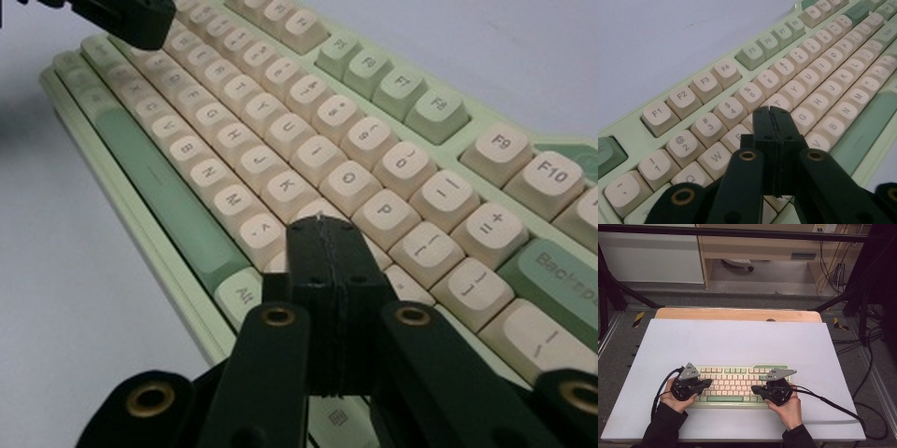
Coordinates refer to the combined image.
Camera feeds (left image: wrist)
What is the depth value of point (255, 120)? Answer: Approximately 17.8 centimeters.
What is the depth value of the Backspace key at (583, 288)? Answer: Approximately 11.7 centimeters.
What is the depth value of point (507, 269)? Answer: Approximately 12.6 centimeters.
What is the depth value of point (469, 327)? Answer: Approximately 12.2 centimeters.
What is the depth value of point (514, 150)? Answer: Approximately 14.1 centimeters.
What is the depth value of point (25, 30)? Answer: Approximately 31.2 centimeters.
